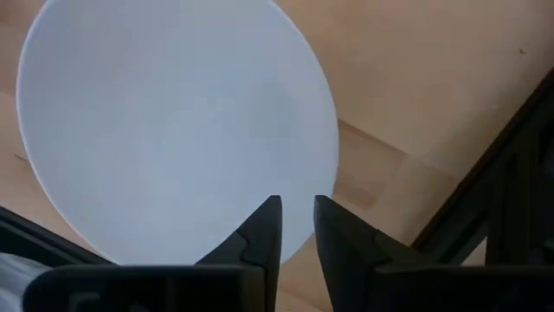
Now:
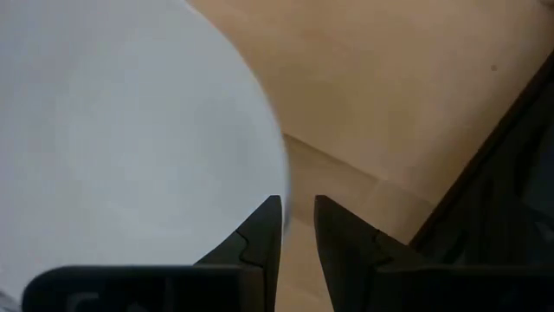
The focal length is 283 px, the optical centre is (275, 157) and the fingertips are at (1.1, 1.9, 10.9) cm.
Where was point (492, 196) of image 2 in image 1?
[515, 170]
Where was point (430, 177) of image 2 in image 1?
[456, 154]
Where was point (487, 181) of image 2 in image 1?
[511, 156]
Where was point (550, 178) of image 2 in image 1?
out of view
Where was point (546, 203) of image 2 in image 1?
out of view
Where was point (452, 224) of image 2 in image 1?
[475, 198]
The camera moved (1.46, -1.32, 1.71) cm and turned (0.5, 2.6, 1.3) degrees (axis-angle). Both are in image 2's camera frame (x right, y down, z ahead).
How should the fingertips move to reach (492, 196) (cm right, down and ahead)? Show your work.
In image 1: (515, 170)
Lens distortion: small
Without the rotation = (515, 170) rotated by (-0.5, -2.6, -1.3) degrees = (494, 167)
Disparity in y = 167 - 196 = -29 px
Pixels from centre = 167 - 157 = 10 px
Depth = (focal length * move down - pixels from centre * move ahead) / disparity = (283 * (-1.32) - 10 * 1.71) / (-29) = (-373.56 - 17.1) / (-29) = -390.66 / (-29) = 13.5 cm
Right of the camera: about 10.5 cm
Down from the camera: about 1.9 cm
From the fingertips = (right, down, depth) - fingertips = (10.5, 1.9, 13.5) - (1.1, 1.9, 10.9) = (9.4, 0.0, 2.6) cm
If I closed now, would that point be between the fingertips? no
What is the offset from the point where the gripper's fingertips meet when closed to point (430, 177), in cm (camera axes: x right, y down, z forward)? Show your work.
In image 1: (456, 154)
Lens distortion: small
Without the rotation = (456, 154) rotated by (-0.5, -2.6, -1.3) degrees = (438, 153)
Disparity in y = 153 - 177 = -24 px
Pixels from centre = 153 - 157 = -4 px
Depth = (focal length * move down - pixels from centre * move ahead) / disparity = (283 * (-1.32) - (-4) * 1.71) / (-24) = (-373.56 - (-6.84)) / (-24) = -366.72 / (-24) = 15.3 cm
Right of the camera = (x - centre x) * depth / focal length = (430 - 275) * 15.3 / 283 = 8.4 cm
Down from the camera = (y - centre y) * depth / focal length = (177 - 157) * 15.3 / 283 = 1.1 cm
From the fingertips = (right, down, depth) - fingertips = (8.4, 1.1, 15.3) - (1.1, 1.9, 10.9) = (7.3, -0.8, 4.4) cm
If I closed now, would that point be between the fingertips? no
